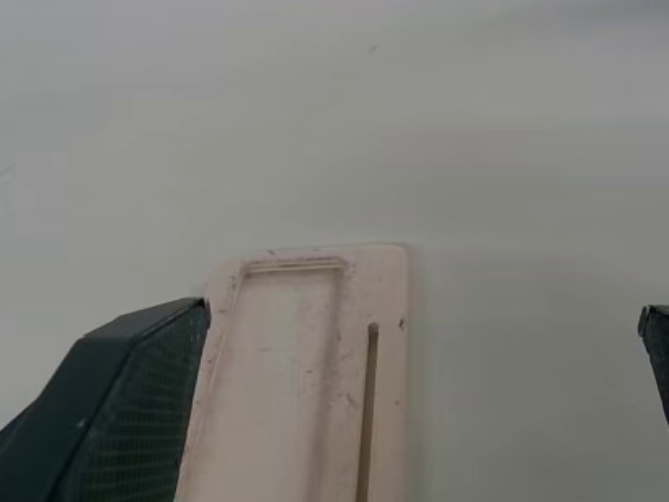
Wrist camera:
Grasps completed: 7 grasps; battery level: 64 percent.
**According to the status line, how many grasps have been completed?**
The status line states that 7 grasps have been completed.

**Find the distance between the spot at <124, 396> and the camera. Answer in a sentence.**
That's 7.0 centimetres.

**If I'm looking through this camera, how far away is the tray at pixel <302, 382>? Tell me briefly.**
Around 16.1 centimetres.

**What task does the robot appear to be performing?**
The gripper appears to be positioned with its jaws open to grasp a flat, slotted object.

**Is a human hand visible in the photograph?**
No, there is no human hand visible in the photograph.

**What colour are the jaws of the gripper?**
Dark, nearly black

